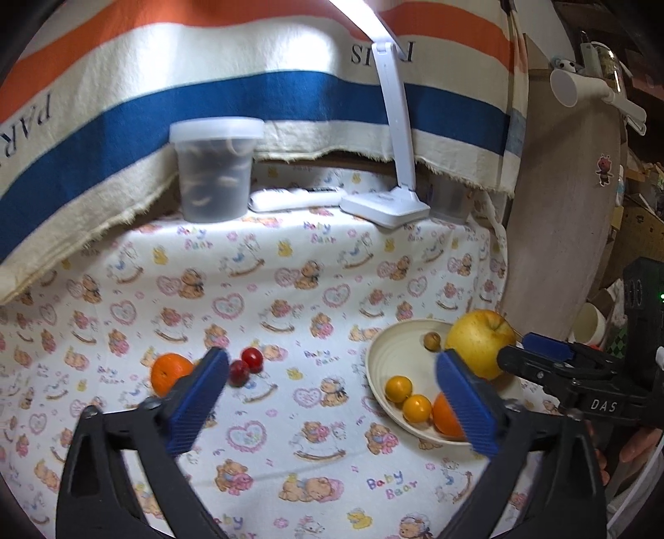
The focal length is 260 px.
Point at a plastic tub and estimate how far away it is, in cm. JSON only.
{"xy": [215, 148], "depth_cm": 20.1}
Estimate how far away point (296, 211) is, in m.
0.300
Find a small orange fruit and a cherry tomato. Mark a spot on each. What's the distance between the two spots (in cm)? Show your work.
Small orange fruit: at (416, 409), depth ≈ 20.0 cm
Cherry tomato: at (252, 356), depth ≈ 25.4 cm
Difference across the image ≈ 16.5 cm
Depth difference = 25.4 - 20.0 = 5.4 cm
Distance = sqrt(difference across the image^2 + depth difference^2) = sqrt(16.5^2 + 5.4^2) = 17.4 cm
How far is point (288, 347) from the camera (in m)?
0.297
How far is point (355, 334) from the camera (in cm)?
33.0
